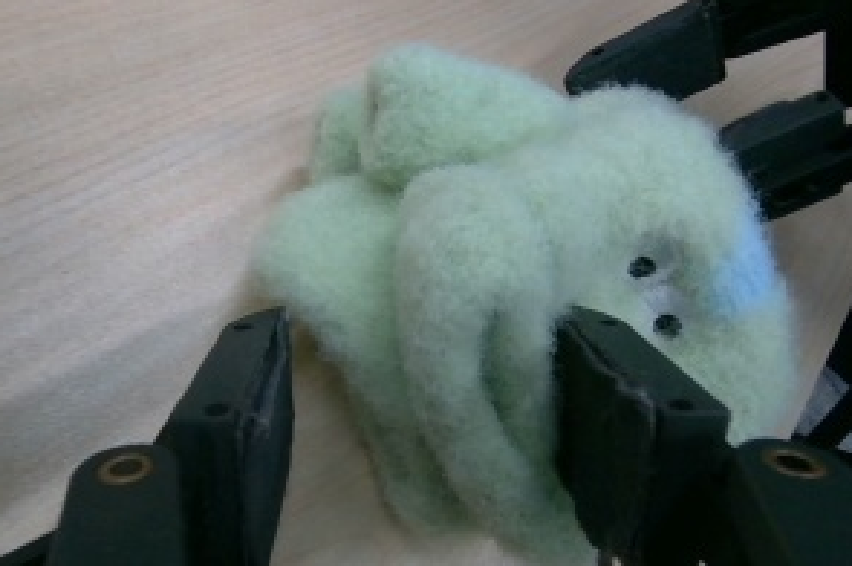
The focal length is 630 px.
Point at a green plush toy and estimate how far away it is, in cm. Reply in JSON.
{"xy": [518, 206], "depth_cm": 8.8}
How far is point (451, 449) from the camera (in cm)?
8.8
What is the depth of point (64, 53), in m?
0.12
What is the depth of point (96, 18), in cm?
12.8
